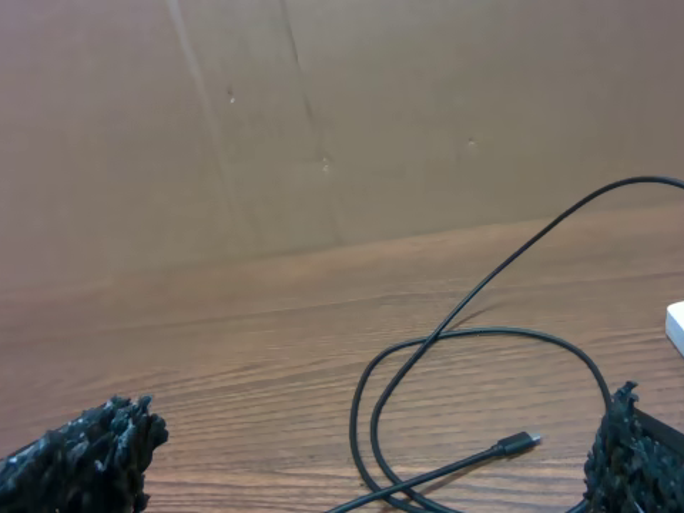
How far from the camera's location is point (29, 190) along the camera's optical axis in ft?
2.415

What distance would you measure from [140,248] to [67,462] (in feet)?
2.364

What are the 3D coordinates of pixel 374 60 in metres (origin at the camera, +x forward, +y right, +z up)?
(0.549, 0.039, 0.234)

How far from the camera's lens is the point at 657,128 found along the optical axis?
0.509m

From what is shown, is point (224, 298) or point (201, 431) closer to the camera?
point (201, 431)

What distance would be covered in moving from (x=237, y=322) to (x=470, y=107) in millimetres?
374

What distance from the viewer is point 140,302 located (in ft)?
2.131

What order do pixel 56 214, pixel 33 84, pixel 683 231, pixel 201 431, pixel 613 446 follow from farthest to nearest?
pixel 56 214, pixel 33 84, pixel 683 231, pixel 201 431, pixel 613 446

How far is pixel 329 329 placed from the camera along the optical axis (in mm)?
472

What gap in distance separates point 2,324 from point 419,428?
661 millimetres

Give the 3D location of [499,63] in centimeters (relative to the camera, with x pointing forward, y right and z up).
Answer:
(51.9, 18.3, 22.3)

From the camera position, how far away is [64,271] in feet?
2.598

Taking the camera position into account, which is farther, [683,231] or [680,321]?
[683,231]

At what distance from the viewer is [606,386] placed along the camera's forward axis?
1.024 feet

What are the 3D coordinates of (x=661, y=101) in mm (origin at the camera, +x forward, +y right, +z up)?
(497, 365, 177)

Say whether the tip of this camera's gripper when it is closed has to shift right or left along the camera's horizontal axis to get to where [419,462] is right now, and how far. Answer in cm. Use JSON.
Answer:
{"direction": "right", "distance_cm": 4.5}

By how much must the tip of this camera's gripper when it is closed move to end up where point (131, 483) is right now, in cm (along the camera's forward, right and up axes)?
(-0.4, -4.7, -0.9)

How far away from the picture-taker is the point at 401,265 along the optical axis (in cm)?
56.1

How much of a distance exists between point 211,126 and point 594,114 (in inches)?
19.01

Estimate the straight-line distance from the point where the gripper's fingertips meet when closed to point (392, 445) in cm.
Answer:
24.8

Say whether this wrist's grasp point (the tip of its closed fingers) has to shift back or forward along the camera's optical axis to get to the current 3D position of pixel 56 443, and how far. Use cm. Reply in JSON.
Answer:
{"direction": "back", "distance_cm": 2.0}

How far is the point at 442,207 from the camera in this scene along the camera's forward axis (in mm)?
607

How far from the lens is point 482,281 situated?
46.2cm

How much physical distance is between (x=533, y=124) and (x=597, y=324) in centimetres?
27.1

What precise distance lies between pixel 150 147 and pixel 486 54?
0.463 meters

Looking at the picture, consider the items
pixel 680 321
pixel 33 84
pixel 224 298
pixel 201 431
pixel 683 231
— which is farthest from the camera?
pixel 33 84

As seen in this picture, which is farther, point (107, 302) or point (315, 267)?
point (107, 302)
